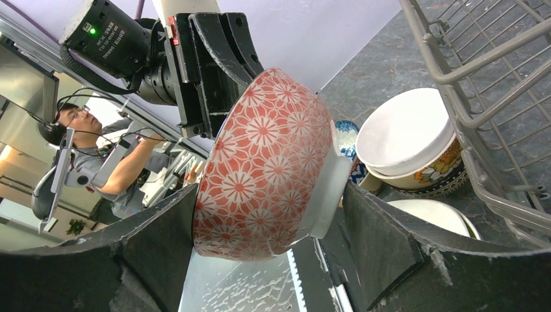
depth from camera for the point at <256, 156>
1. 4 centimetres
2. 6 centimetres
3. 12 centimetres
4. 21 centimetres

3. 12 centimetres

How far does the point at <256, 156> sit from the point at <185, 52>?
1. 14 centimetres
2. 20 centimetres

1. 14 centimetres

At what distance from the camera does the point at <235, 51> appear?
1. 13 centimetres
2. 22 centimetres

2. 22 centimetres

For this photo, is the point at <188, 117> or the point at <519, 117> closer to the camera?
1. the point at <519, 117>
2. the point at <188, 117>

2. the point at <188, 117>

